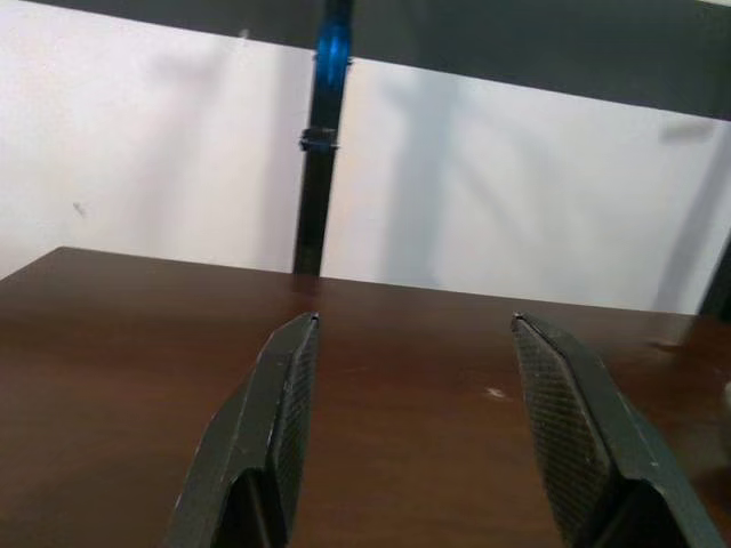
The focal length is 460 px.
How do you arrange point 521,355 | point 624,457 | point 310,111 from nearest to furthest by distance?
point 624,457
point 521,355
point 310,111

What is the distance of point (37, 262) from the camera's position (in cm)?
53.0

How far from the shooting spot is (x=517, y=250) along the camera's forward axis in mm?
822

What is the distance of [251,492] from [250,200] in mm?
703

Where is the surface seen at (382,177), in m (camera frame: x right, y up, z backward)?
(0.028, 0.150, -0.760)

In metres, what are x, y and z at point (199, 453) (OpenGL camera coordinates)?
(-0.026, -0.029, -0.073)

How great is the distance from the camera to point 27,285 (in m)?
0.471

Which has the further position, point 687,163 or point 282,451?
point 687,163

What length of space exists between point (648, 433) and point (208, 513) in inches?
2.58

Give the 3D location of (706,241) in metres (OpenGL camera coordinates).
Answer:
(0.632, 0.051, -0.848)

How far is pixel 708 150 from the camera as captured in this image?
812mm

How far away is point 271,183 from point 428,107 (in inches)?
10.87

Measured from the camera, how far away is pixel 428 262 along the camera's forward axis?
32.10 inches

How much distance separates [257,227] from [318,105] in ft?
0.751

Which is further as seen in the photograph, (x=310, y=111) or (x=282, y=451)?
(x=310, y=111)

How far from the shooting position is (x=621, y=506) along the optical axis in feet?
0.220

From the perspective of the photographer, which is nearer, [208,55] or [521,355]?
[521,355]

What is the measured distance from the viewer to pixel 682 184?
82.5 cm

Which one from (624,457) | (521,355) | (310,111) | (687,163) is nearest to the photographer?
(624,457)

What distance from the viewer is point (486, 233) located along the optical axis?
2.645ft

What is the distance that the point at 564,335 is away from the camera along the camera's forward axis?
0.093 m

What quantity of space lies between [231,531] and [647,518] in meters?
0.057

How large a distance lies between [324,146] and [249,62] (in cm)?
18.4
